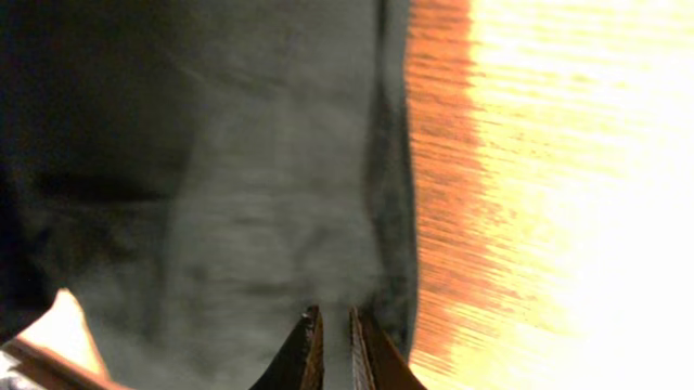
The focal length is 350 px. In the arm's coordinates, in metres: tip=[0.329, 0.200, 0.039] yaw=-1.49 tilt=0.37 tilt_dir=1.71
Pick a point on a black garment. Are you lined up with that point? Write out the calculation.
Black garment: pixel (206, 152)
Where the gripper would land: (391, 231)
Offset right in the picture ≈ -0.084 m
Offset up in the picture ≈ 0.022 m
Picture right, in the arm's axes = (cos(yaw), sin(yaw)) = (cos(-1.49), sin(-1.49)) = (0.081, -0.997)
Picture up, in the arm's axes = (-sin(yaw), cos(yaw)) = (0.997, 0.081)
Move = offset right × picture right + offset up × picture up = -0.084 × (0.081, -0.997) + 0.022 × (0.997, 0.081) = (0.015, 0.086) m
New position = tip + move = (0.329, 0.200) + (0.015, 0.086) = (0.344, 0.286) m
Distance to move = √(0.015² + 0.086²) = 0.087 m
Lined up (within 0.02 m)? 0.087 ≥ 0.02, so no
